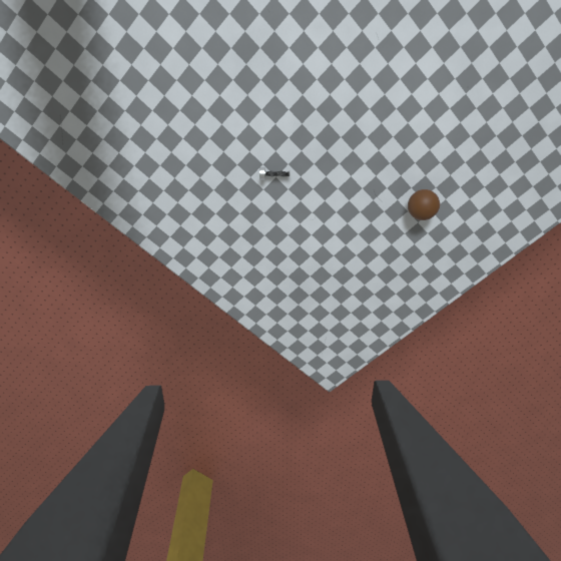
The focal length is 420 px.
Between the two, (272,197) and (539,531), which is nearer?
(272,197)

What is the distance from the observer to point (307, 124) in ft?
1.243

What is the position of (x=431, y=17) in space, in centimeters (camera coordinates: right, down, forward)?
(12.2, -21.3, 34.2)

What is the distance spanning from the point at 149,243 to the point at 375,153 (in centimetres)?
23.8

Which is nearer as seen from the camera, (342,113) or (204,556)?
(342,113)

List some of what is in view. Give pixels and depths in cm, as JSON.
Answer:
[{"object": "ball", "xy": [424, 204], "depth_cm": 38.9}, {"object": "bolt", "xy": [271, 173], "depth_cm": 39.1}]

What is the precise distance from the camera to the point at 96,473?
9.5 centimetres

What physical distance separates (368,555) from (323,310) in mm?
1806

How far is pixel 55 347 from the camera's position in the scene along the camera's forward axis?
49.16 inches

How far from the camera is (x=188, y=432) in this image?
1.434 m

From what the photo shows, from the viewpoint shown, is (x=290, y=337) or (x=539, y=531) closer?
(x=290, y=337)

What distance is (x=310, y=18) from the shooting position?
340 mm

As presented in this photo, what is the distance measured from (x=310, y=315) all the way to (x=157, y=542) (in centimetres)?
171.8

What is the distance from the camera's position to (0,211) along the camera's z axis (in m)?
1.046

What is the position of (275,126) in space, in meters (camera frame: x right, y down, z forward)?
(-0.004, -0.138, 0.379)

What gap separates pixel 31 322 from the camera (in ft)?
3.950

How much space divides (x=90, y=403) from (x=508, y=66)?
1.406 metres

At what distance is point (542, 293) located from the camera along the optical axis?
3.946 feet
